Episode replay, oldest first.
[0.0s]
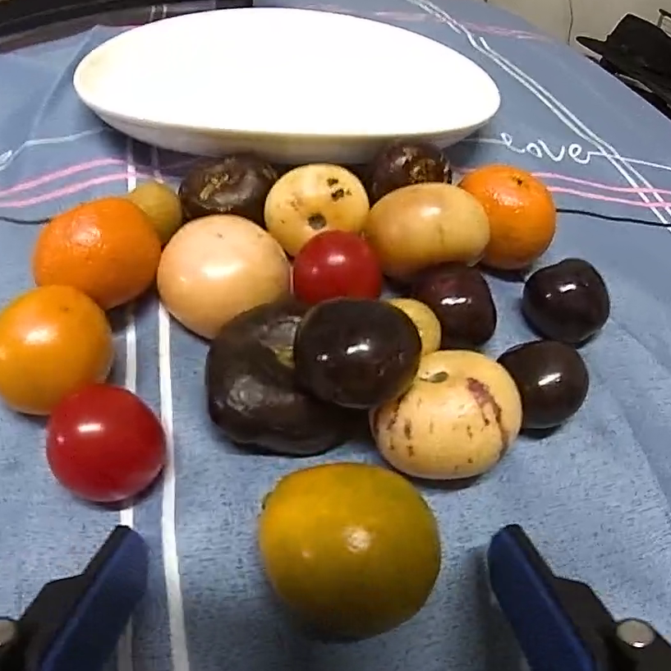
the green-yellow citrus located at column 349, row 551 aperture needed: 1.5 in
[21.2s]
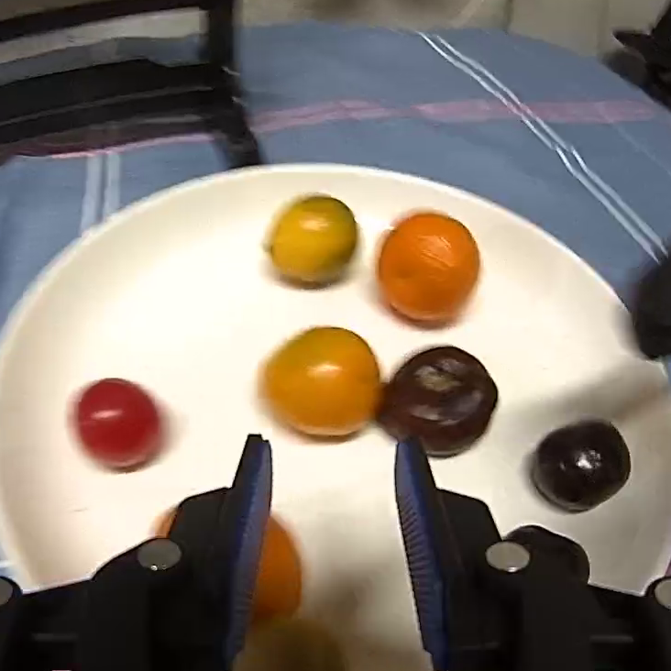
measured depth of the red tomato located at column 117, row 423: 6.6 in
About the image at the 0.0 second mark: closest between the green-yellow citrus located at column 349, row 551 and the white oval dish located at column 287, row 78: the green-yellow citrus
